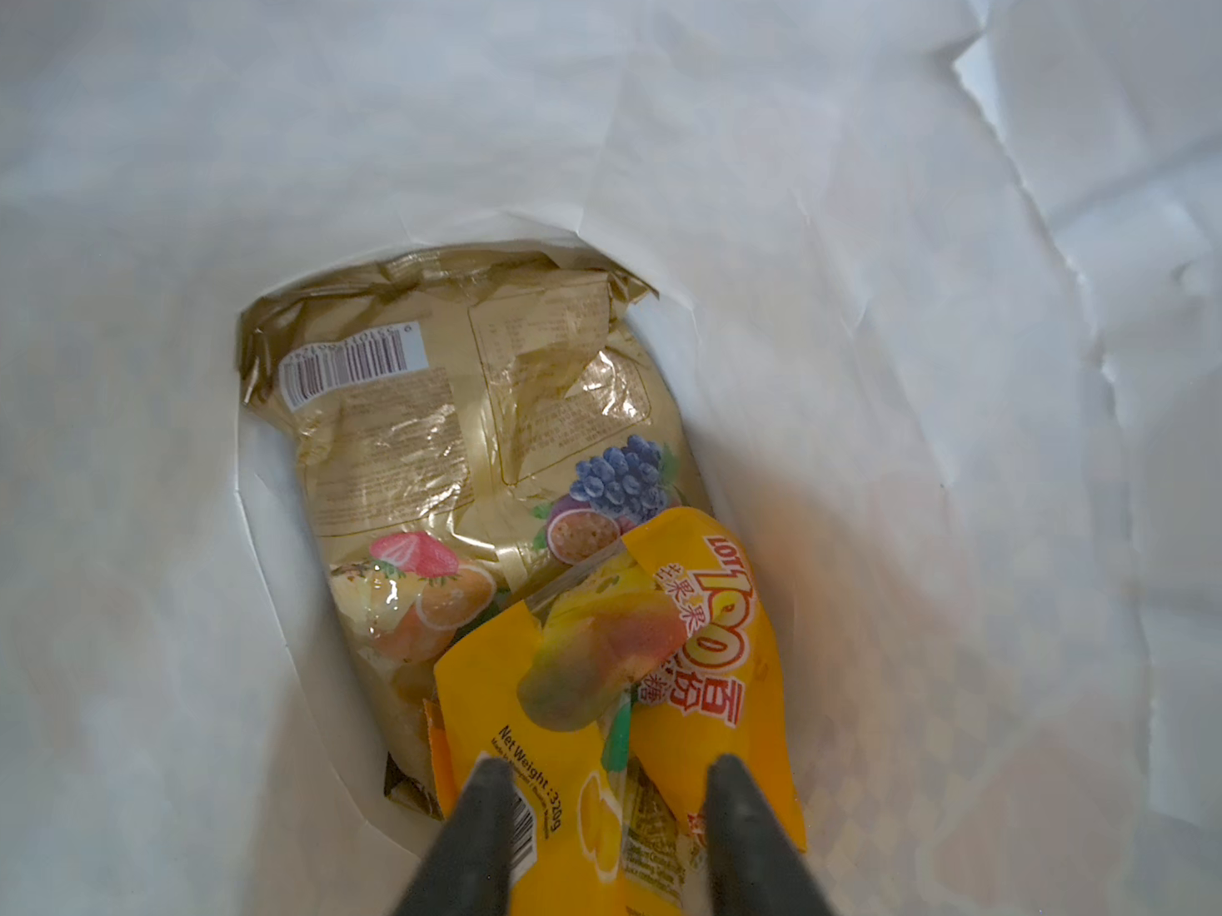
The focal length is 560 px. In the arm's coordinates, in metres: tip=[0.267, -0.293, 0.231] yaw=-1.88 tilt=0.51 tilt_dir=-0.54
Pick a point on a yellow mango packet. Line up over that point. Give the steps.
Yellow mango packet: pixel (566, 899)
Spot straight below the gripper: (563, 634)
Error right in the image ≈ -0.001 m
Error up in the image ≈ -0.069 m
Image right, in the arm's axes = (cos(yaw), sin(yaw)) = (cos(-1.88), sin(-1.88)) = (-0.304, -0.953)
Image up, in the arm's axes = (-sin(yaw), cos(yaw)) = (0.953, -0.304)
Move = error right × image right + error up × image up = -0.001 × (-0.304, -0.953) + (-0.069) × (0.953, -0.304) = (-0.065, 0.022) m
New position = tip + move = (0.267, -0.293) + (-0.065, 0.022) = (0.202, -0.271) m
Length of the move = √((-0.065)² + 0.022²) = 0.069 m
Lined up before moving (within 0.02 m)? 0.069 ≥ 0.02, so no
